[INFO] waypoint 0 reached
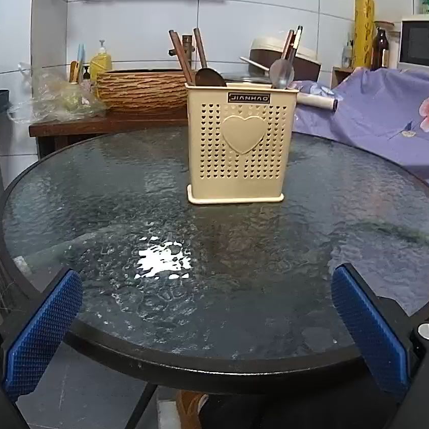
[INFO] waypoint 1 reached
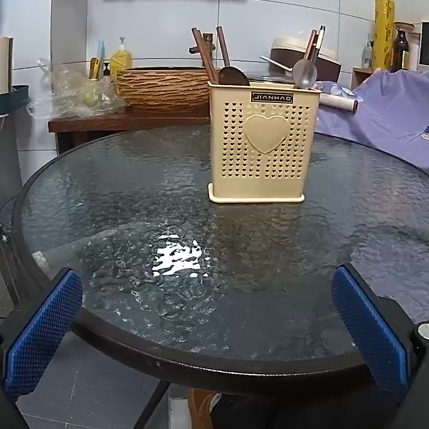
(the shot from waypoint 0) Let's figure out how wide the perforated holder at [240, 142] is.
My estimate is 0.132 m.
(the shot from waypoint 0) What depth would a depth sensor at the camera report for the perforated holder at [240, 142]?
The depth is 0.391 m.
